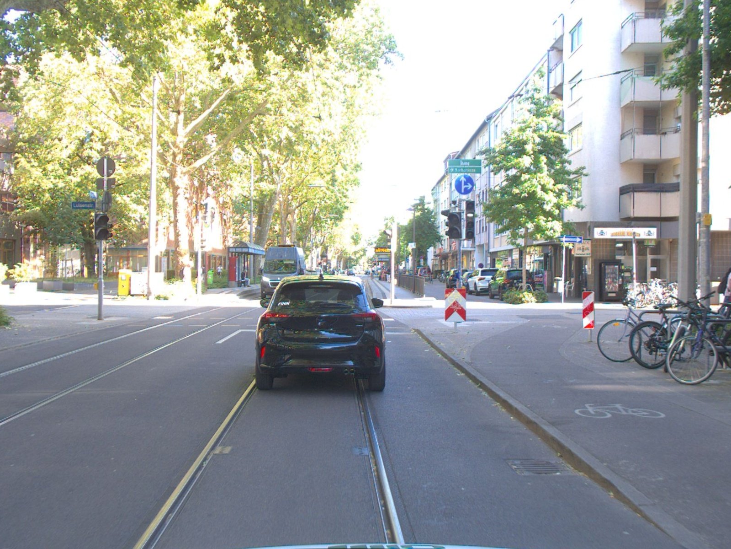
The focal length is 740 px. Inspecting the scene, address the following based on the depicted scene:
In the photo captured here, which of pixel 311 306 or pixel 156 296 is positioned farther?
pixel 156 296

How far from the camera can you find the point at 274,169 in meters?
63.5

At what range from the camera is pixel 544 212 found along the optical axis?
3576 cm

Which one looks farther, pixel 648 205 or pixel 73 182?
pixel 73 182

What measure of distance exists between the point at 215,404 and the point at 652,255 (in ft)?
108

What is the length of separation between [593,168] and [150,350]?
29.9 metres

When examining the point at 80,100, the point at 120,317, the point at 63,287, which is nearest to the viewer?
the point at 120,317

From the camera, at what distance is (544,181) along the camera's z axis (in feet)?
113

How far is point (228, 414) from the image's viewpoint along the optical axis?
25.8 ft

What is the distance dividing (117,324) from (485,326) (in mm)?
10291

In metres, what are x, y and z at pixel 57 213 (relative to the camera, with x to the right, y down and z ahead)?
(-21.53, -4.06, 51.04)

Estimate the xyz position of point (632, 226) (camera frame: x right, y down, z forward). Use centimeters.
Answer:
(1296, -223, 3622)

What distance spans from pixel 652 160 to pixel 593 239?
4705 millimetres

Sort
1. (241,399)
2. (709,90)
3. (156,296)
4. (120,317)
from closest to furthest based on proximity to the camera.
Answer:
(241,399) → (709,90) → (120,317) → (156,296)

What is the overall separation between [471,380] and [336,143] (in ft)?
180

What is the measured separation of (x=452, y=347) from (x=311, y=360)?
5913 mm

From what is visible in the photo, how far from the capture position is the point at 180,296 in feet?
119

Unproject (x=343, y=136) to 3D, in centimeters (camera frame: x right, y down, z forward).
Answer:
(-188, -1121, 6294)

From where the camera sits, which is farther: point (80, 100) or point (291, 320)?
point (80, 100)

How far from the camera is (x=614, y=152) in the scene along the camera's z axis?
38.1 meters

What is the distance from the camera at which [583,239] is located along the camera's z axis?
38574mm

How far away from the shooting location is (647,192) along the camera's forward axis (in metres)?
36.2

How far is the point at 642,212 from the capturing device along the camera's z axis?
36.3 m
